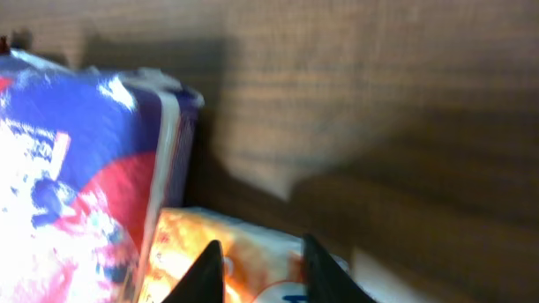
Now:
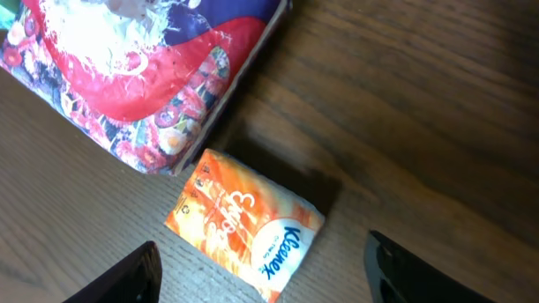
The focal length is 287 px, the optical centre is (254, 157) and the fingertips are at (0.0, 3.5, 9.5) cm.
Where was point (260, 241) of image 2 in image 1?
out of view
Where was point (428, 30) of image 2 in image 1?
[382, 55]
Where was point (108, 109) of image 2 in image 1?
out of view
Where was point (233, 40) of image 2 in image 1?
[108, 194]
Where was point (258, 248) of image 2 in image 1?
out of view
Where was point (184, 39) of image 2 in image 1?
[55, 216]
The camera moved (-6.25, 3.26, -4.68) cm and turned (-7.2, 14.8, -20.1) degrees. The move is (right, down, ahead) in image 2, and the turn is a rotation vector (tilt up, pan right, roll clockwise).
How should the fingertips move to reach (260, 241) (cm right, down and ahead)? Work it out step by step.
In image 1: out of view, so can't triangulate
Depth ≈ 12.5 cm
Right of the camera = (x - centre x) * depth / focal length = (260 - 254) * 12.5 / 287 = 0.3 cm
Down from the camera = (y - centre y) * depth / focal length = (241 - 157) * 12.5 / 287 = 3.7 cm
From the fingertips = (right, down, depth) - fingertips = (0.3, 3.7, 12.5) - (0.0, 3.5, 9.5) = (0.3, 0.2, 3.0) cm
Would closing now pinch that exact spot? no
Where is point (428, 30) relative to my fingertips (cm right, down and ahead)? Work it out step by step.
In image 1: (382, 55)
Lens distortion: small
Corrected for the turn = (382, 55) rotated by (7.2, -14.8, 20.1) degrees = (336, 61)
Parallax in x = 336 - 428 = -92 px
Pixels from centre = 336 - 254 = 82 px
Depth = (focal length * move right - pixels from centre * move ahead) / parallax = (287 * (-6.25) - 82 * (-4.68)) / (-92) = (-1793.75 - (-383.76)) / (-92) = -1409.99 / (-92) = 15.3 cm
Right of the camera ≈ 9.4 cm
Down from the camera ≈ -6.9 cm
From the fingertips = (right, down, depth) - fingertips = (9.4, -6.9, 15.3) - (0.0, 3.5, 9.5) = (9.4, -10.4, 5.8) cm
Would closing now pinch that exact spot? no
